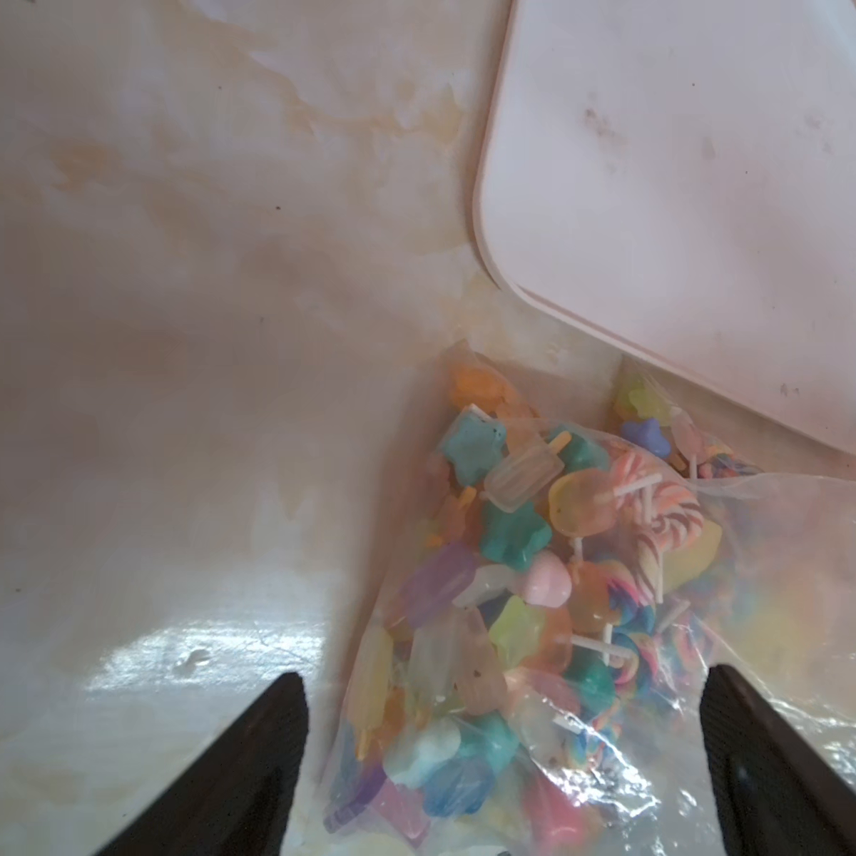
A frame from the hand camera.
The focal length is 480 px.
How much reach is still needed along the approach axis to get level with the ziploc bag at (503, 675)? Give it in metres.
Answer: 0.036 metres
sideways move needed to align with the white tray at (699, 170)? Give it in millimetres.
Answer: right 109 millimetres
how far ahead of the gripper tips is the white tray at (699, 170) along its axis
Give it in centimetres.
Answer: 22.4 centimetres
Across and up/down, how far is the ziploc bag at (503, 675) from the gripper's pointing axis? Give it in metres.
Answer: right 0.002 metres, down 0.044 metres
